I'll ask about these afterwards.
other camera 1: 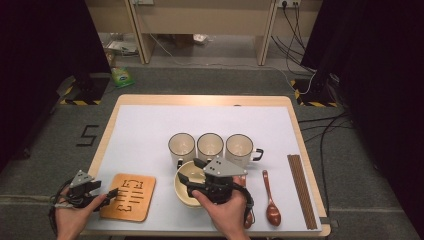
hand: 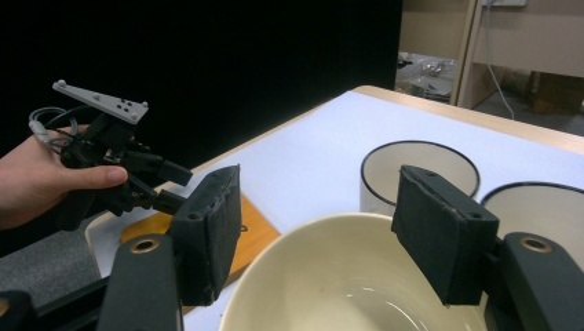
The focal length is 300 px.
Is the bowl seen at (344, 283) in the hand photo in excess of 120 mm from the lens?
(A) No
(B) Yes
B

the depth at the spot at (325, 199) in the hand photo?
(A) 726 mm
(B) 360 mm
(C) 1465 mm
B

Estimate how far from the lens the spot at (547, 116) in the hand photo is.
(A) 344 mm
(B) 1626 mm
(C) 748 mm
B

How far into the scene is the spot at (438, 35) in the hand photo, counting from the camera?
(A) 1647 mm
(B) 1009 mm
A

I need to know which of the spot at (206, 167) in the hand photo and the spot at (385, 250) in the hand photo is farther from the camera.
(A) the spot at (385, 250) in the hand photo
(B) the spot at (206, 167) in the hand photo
B

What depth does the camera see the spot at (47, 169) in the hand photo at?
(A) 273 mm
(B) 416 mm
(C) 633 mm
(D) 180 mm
A

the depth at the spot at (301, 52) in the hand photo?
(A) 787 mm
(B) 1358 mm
B

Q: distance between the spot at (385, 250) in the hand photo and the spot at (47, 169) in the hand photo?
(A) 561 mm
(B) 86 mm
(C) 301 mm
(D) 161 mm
C

